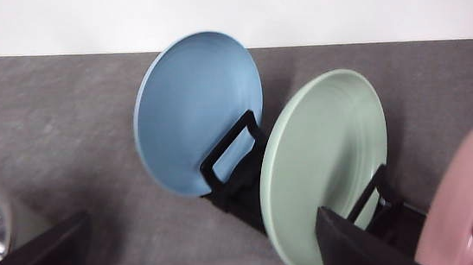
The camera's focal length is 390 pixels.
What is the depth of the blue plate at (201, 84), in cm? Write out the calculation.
True span ≈ 19.6 cm
Opposite edges: (149, 171), (241, 44)
Apparent span = √((241 - 149)² + (171 - 44)²) = 157 px
Depth = focal length · true span / apparent span = 390 · 19.6 / 157 = 48.7 cm
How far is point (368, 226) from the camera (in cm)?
42.1
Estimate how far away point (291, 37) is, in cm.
67.2
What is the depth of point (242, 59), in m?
0.504
